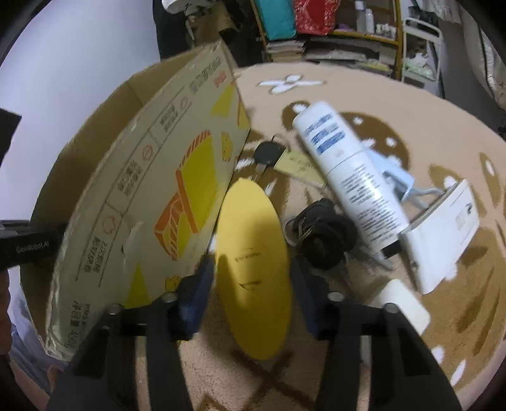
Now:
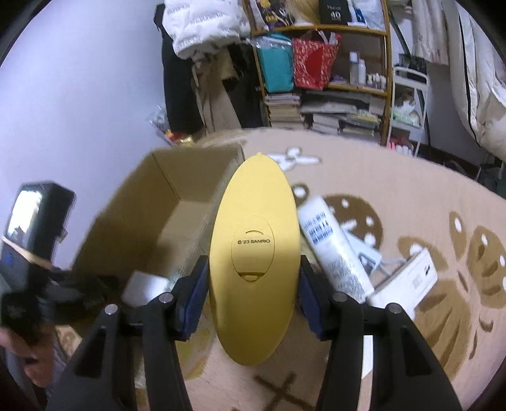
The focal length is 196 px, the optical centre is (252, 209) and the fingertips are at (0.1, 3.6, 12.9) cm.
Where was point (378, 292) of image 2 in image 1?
[415, 227]
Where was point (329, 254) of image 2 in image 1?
[341, 169]
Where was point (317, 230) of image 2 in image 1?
[321, 135]
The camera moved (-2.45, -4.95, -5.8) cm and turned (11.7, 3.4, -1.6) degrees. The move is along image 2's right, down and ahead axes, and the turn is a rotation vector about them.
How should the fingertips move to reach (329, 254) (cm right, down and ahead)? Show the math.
Match in image 1: (341, 169)
Lens distortion: too large to triangulate
Depth by eye: about 19.4 cm
Right of the camera: about 8.2 cm
Down from the camera: about 4.9 cm
From the fingertips = (right, down, depth) - fingertips = (8.2, 4.9, 19.4) - (0.1, 3.6, 12.9) = (8.1, 1.3, 6.5) cm
Is that point where the fingertips would close? no
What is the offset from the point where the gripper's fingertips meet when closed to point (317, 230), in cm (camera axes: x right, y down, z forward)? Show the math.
Match in image 1: (321, 135)
Lens distortion: too large to triangulate
Depth by eye: about 20.7 cm
Right of the camera: about 7.1 cm
Down from the camera: about 2.3 cm
From the fingertips = (right, down, depth) - fingertips = (7.1, 2.3, 20.7) - (0.1, 3.6, 12.9) = (7.0, -1.3, 7.8) cm
Is that point where the fingertips would close? no
